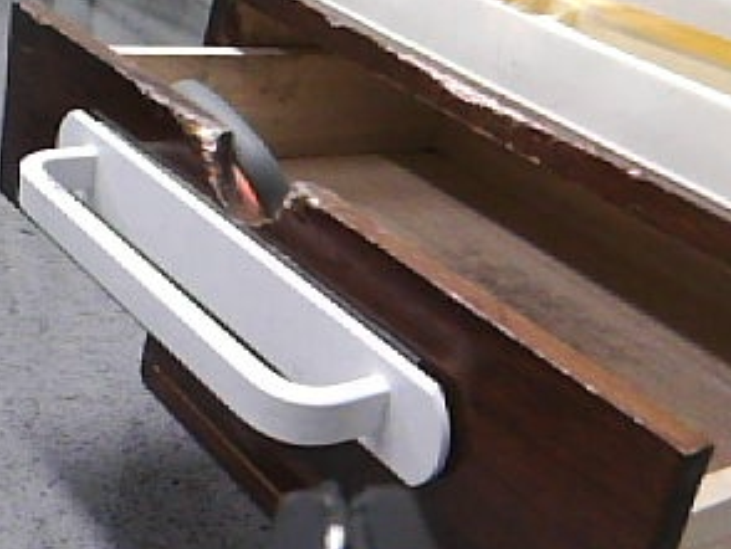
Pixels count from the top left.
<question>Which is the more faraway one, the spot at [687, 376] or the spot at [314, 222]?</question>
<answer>The spot at [687, 376]</answer>
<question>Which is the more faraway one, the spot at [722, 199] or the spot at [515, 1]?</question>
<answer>The spot at [515, 1]</answer>
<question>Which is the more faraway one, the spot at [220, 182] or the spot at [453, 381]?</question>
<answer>The spot at [220, 182]</answer>
